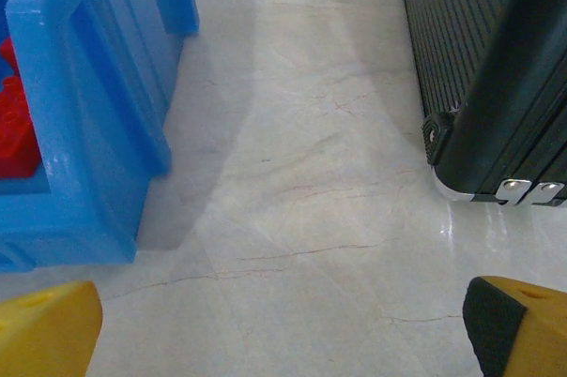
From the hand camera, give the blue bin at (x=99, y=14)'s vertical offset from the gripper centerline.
Up 0.061m
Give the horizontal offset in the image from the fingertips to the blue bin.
Left 0.066m
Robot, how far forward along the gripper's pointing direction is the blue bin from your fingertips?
0.074m
